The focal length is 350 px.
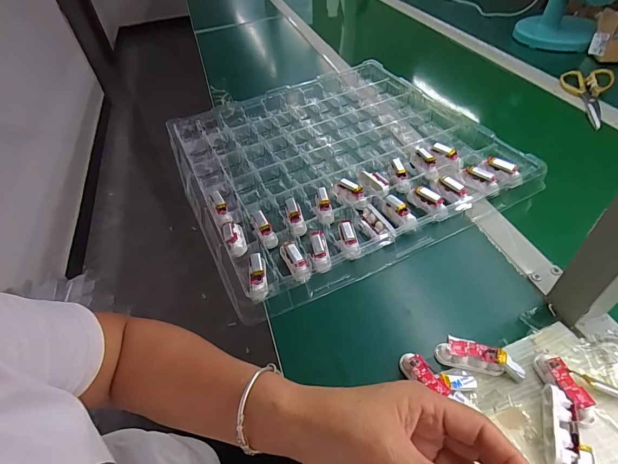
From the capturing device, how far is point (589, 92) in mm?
671

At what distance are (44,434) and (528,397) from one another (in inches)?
15.06

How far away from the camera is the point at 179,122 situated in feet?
2.226

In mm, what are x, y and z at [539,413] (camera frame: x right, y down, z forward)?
(207, 163, 316)

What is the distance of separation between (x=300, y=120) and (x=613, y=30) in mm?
668

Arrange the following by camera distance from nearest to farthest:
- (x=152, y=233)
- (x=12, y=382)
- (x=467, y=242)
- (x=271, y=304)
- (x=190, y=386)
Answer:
(x=12, y=382) → (x=190, y=386) → (x=271, y=304) → (x=467, y=242) → (x=152, y=233)

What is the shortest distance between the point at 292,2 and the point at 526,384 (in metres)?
1.776

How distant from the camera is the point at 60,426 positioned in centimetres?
23.1

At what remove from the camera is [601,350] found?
34.4cm

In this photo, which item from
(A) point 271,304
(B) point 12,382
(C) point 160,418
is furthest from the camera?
(A) point 271,304

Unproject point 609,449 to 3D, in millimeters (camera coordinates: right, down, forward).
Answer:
(249, 179, 292)

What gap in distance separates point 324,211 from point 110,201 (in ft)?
5.290

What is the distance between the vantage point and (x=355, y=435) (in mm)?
205

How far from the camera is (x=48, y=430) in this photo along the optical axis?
0.726 feet

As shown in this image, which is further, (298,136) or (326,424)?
(298,136)

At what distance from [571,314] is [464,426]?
0.746 feet

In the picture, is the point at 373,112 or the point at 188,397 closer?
the point at 188,397

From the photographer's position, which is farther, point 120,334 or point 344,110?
point 344,110

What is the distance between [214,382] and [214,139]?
0.502 m

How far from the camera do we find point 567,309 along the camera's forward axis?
36.3 cm

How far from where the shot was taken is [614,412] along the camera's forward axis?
0.310 metres

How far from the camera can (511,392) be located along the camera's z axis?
33.0 centimetres

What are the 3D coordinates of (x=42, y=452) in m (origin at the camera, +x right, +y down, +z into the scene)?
(-0.161, 0.133, 0.213)
